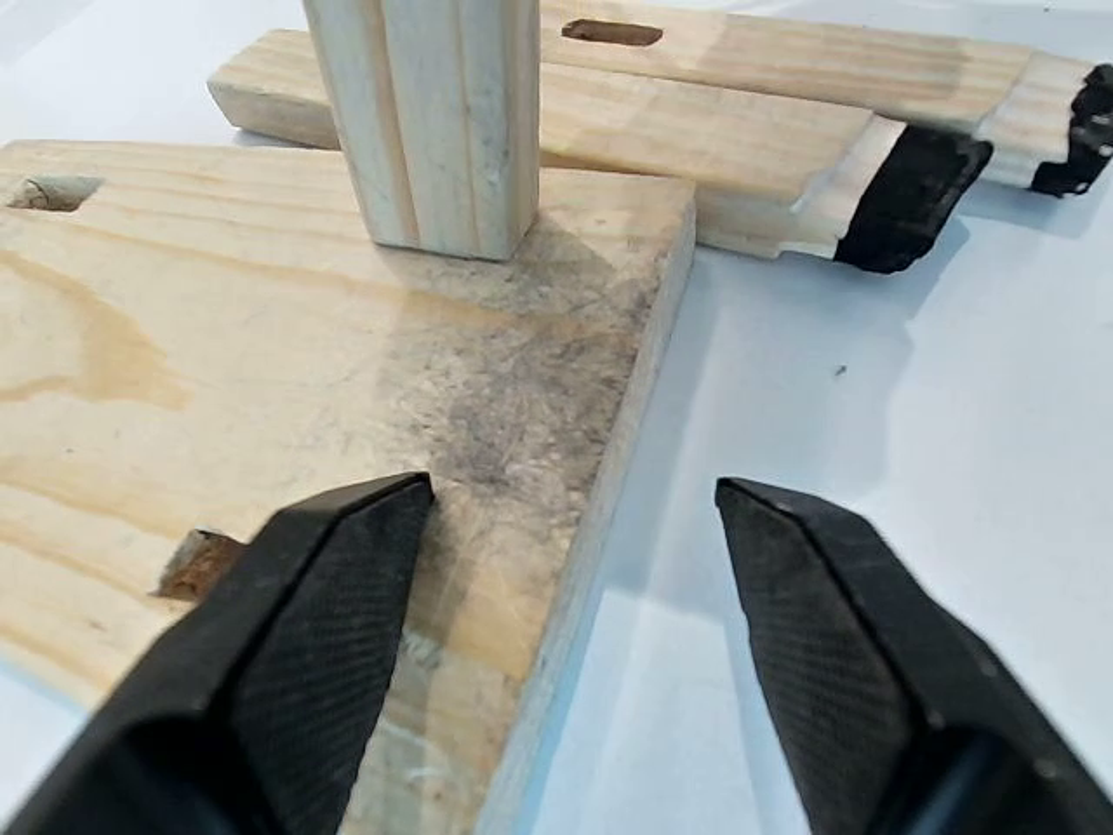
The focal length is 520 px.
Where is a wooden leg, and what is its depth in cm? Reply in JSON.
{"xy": [430, 79], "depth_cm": 11.2}
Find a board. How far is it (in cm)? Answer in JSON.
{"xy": [218, 357], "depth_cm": 12.4}
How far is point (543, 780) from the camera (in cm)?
9.8
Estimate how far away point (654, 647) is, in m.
0.11
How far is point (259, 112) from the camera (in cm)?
20.3
